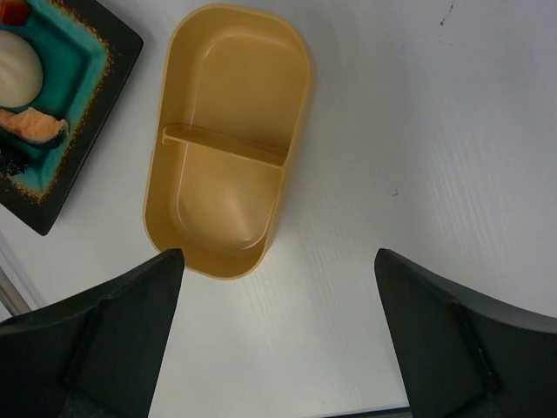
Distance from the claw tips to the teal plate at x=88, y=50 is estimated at 0.25 metres.
